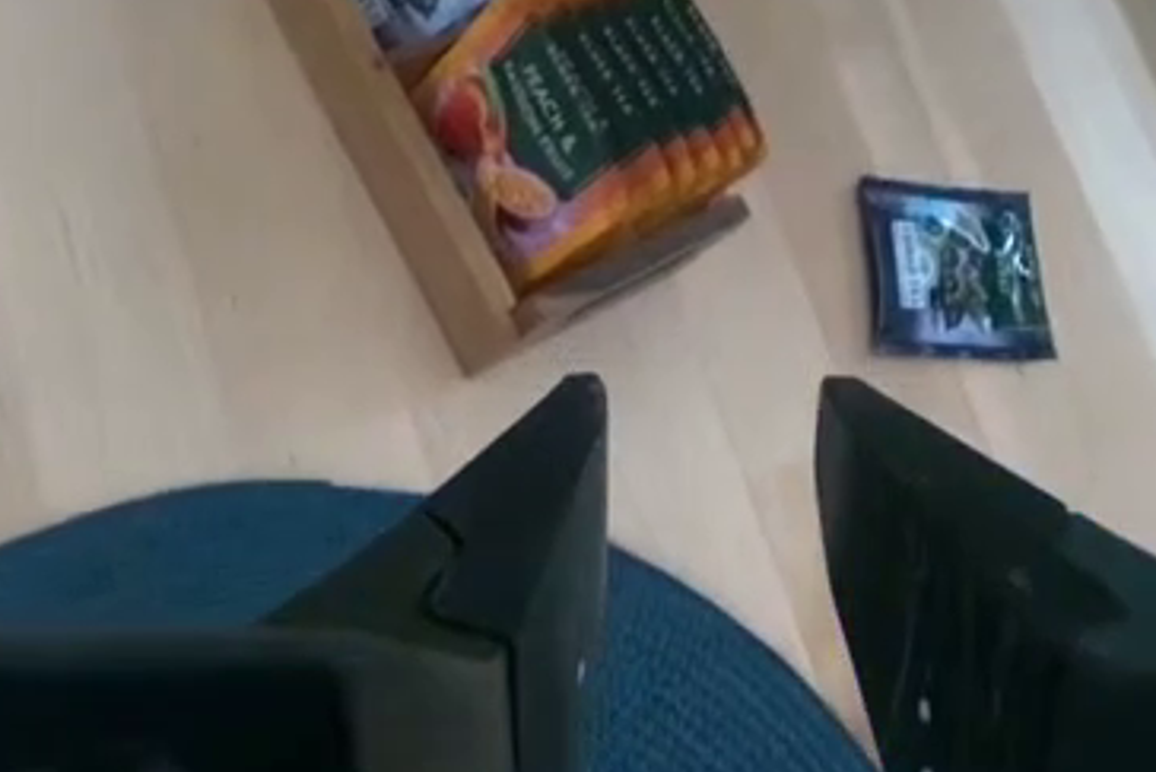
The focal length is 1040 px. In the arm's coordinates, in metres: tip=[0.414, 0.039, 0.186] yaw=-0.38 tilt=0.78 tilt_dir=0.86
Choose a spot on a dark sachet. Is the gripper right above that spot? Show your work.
Dark sachet: pixel (954, 265)
Going straight down, the gripper lands at: (442, 576)
Gap right in the image ≈ 0.177 m
Gap up in the image ≈ 0.114 m
Image right, in the arm's axes = (cos(yaw), sin(yaw)) = (cos(-0.38), sin(-0.38)) = (0.929, -0.371)
Image up, in the arm's axes = (-sin(yaw), cos(yaw)) = (0.371, 0.929)
Move = gap right * image right + gap up * image up = 0.177 * (0.929, -0.371) + 0.114 * (0.371, 0.929) = (0.207, 0.040) m
Goal = tip + move = (0.414, 0.039) + (0.207, 0.040) = (0.621, 0.079) m
Distance to move = sqrt(0.207^2 + 0.040^2) = 0.211 m
Lined up (within 0.02 m)? 0.211 >= 0.02, so no
